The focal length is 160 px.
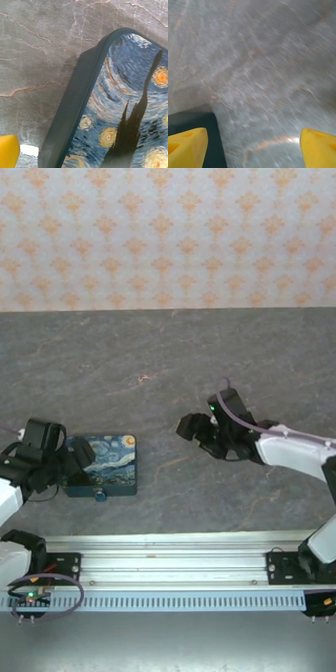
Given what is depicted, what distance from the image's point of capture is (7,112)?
0.141 meters

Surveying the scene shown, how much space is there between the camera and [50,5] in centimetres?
14.4

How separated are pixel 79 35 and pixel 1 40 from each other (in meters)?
0.069

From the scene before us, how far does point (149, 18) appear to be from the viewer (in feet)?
0.561

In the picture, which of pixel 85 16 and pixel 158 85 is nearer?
pixel 158 85

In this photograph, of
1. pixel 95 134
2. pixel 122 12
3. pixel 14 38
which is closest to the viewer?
pixel 95 134

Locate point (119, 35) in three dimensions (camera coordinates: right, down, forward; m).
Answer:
(0.019, -0.026, 0.082)

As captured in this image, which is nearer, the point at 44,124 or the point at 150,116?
the point at 150,116

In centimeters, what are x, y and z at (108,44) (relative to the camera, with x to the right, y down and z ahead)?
(1.3, -2.1, 8.1)

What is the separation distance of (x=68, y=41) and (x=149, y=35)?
3.67 inches

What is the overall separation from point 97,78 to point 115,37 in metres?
0.023

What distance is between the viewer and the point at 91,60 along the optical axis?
91 millimetres

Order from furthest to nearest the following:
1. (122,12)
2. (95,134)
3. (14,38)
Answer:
1. (122,12)
2. (14,38)
3. (95,134)

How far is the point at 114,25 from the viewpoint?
0.161 m

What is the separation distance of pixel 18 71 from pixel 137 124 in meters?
0.108

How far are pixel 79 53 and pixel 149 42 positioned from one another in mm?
79

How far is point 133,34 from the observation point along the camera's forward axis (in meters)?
0.084

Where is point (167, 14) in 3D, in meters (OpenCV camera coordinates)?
(0.099, -0.083, 0.177)

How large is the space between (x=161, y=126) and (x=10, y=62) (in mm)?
128

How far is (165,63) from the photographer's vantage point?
90 millimetres

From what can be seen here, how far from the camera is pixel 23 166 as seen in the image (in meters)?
0.147

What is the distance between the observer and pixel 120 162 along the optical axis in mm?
87

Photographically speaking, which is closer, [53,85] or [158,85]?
[158,85]
